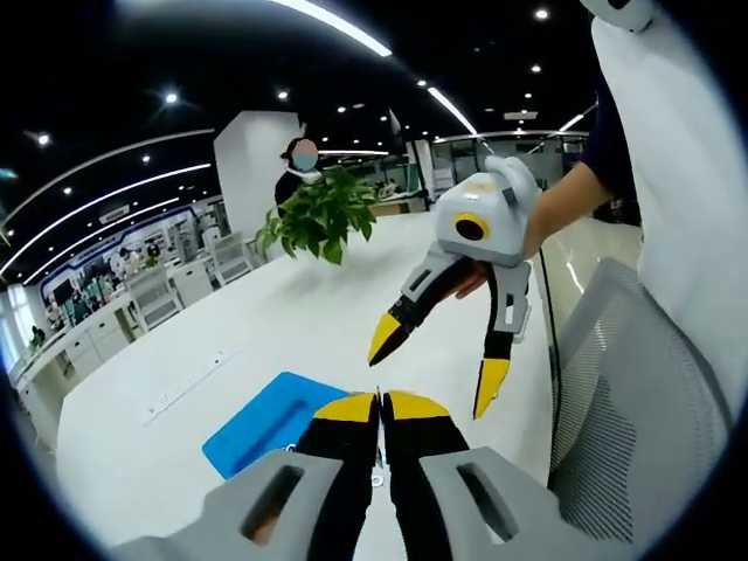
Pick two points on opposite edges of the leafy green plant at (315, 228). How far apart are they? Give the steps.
True size ≈ 33.9 cm
Edges: (285, 252), (370, 187)
Size in the image = √((370 − 285)² + (252 − 187)²) = 107 px
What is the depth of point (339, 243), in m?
0.682
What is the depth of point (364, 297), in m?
0.615
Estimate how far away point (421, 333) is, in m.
0.426
